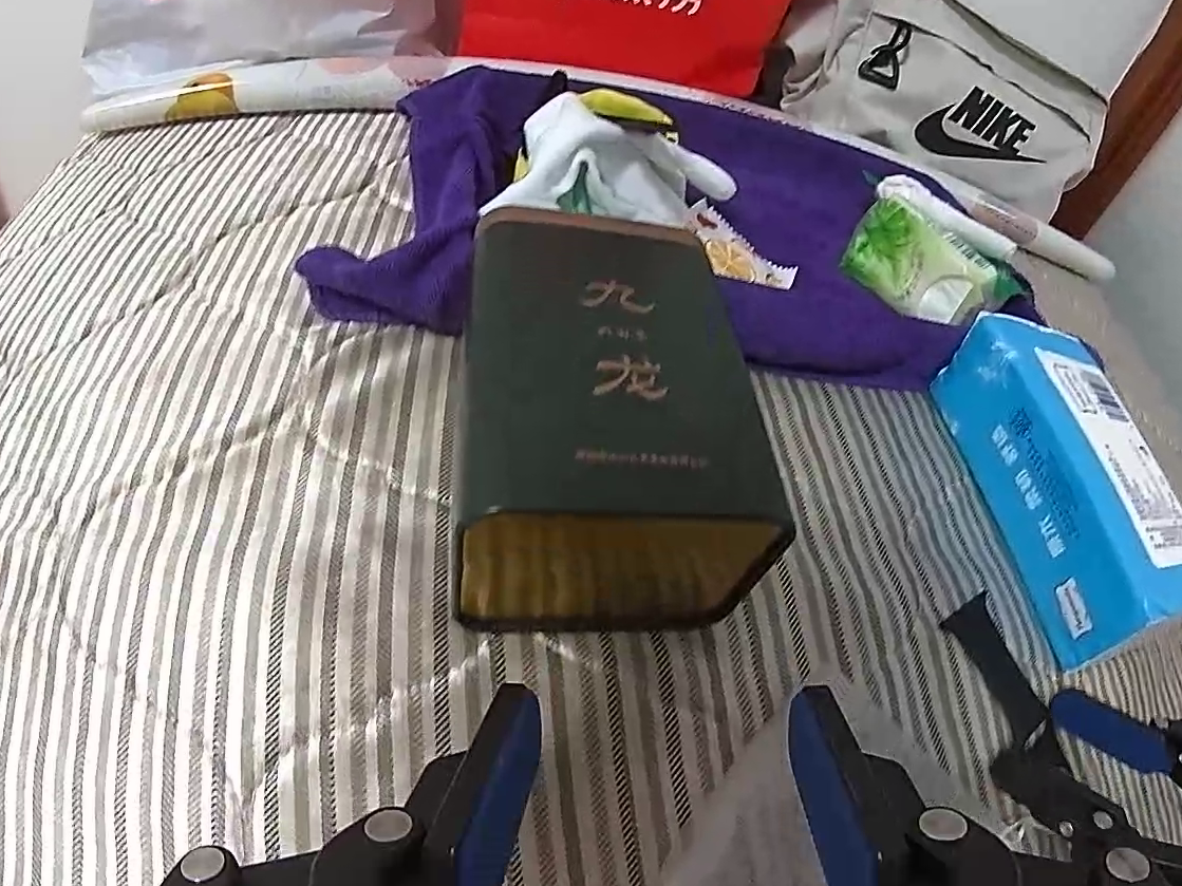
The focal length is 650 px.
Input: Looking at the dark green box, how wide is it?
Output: 74mm
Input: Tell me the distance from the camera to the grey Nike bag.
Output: 382mm
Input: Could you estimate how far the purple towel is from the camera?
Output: 373mm
